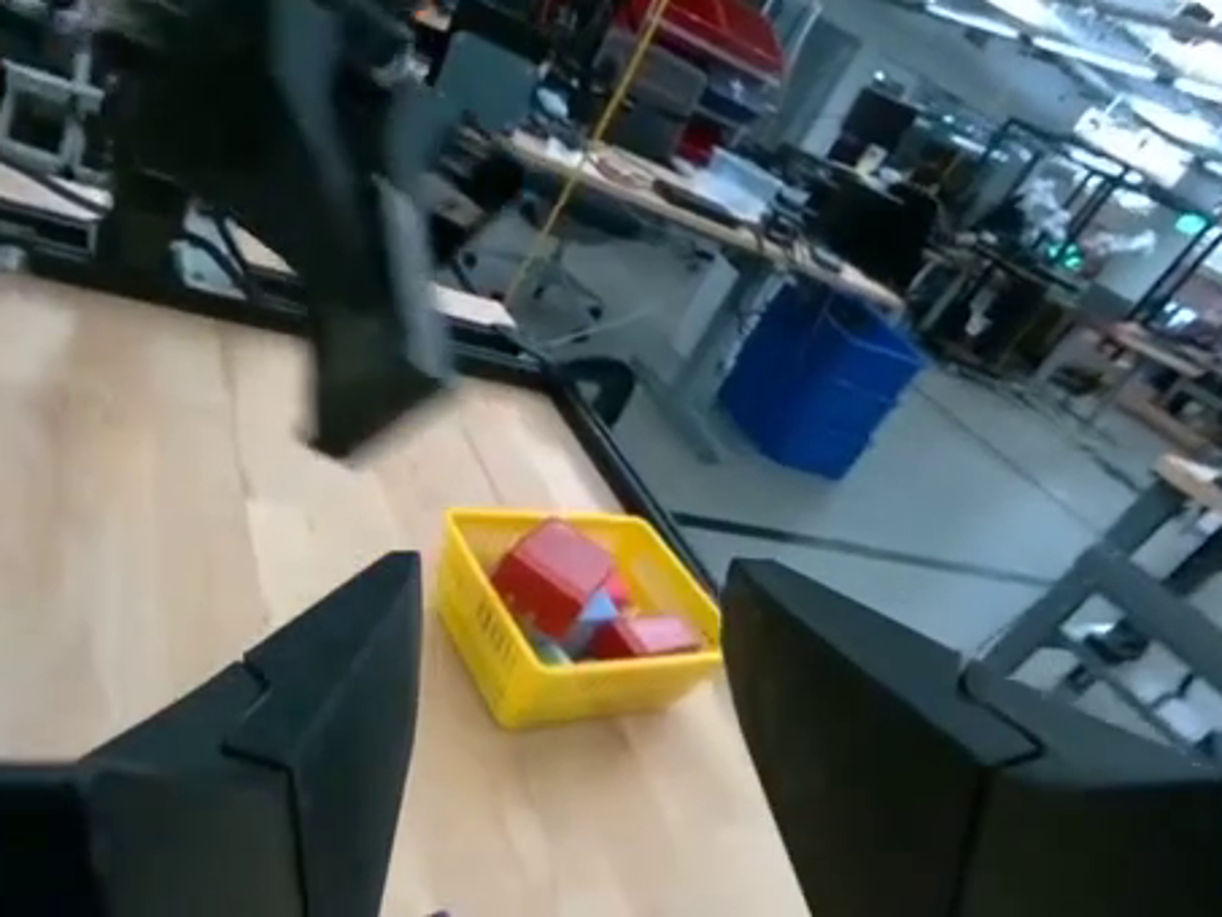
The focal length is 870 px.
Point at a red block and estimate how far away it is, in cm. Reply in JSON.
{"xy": [554, 567], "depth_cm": 42.6}
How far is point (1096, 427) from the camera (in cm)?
488.3
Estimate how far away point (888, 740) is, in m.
0.068
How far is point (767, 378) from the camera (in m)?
3.352
